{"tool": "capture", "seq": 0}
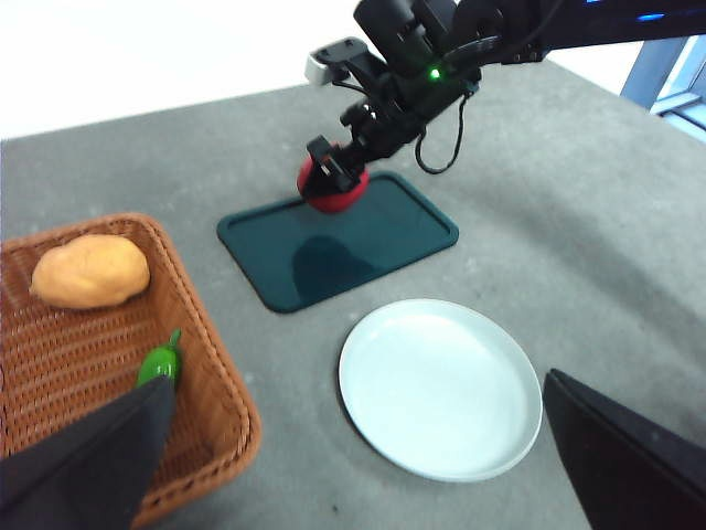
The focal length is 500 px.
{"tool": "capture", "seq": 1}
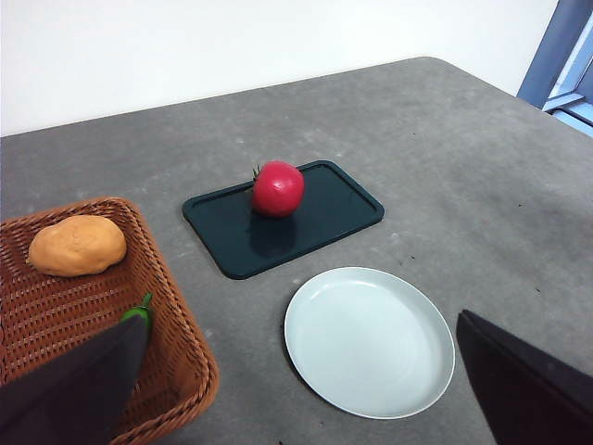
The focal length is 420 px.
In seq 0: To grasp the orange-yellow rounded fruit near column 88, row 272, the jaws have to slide left.
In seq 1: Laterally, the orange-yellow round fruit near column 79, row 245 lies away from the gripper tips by 0.235 m to the left.
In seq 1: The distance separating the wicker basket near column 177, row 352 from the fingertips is 0.311 m.
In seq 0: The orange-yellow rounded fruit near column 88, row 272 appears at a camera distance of 0.435 m.
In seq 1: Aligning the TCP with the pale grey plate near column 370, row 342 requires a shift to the right.
